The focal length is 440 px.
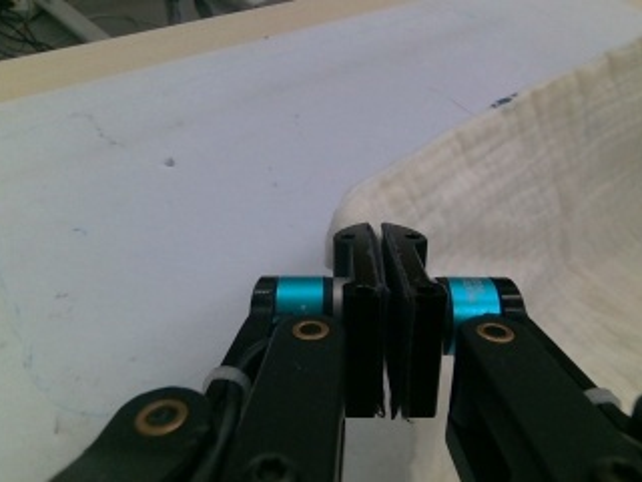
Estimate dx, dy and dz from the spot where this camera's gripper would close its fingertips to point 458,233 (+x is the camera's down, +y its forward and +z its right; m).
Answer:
(-0.010, 0.058, 0.042)

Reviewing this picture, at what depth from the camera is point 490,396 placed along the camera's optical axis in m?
0.059

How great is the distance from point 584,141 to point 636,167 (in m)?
0.045

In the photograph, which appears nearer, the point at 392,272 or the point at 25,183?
the point at 392,272

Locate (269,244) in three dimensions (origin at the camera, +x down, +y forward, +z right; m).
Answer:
(0.001, 0.212, -0.025)

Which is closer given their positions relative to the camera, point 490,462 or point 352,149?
point 490,462

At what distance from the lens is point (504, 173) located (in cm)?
17.7

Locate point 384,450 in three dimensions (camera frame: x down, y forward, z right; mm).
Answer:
(77, 159, 23)

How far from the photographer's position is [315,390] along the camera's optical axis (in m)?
0.058

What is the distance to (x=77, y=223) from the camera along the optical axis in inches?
8.20

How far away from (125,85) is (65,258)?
0.134 m

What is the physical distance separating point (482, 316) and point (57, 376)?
16.0 centimetres

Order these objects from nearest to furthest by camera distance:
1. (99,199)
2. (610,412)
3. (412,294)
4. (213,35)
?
(610,412), (412,294), (99,199), (213,35)

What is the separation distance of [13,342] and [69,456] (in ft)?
0.174

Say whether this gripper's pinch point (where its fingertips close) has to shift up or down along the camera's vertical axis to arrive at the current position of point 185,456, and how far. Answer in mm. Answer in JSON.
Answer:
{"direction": "down", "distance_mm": 17}

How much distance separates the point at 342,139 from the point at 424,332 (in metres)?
0.205

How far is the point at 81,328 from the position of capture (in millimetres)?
177

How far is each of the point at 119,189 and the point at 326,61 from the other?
0.590 feet

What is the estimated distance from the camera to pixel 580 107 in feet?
0.625

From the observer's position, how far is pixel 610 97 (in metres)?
0.196

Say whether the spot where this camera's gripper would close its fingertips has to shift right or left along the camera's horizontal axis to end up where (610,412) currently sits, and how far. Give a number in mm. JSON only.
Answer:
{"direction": "right", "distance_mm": 27}

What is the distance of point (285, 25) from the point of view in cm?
34.9

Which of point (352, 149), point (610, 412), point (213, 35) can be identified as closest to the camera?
point (610, 412)

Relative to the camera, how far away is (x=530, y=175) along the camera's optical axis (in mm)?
184

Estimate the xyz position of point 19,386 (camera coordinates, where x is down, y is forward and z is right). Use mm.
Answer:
(53, 161, -110)

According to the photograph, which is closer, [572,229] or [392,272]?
[392,272]

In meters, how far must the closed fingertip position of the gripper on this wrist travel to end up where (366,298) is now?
0.034
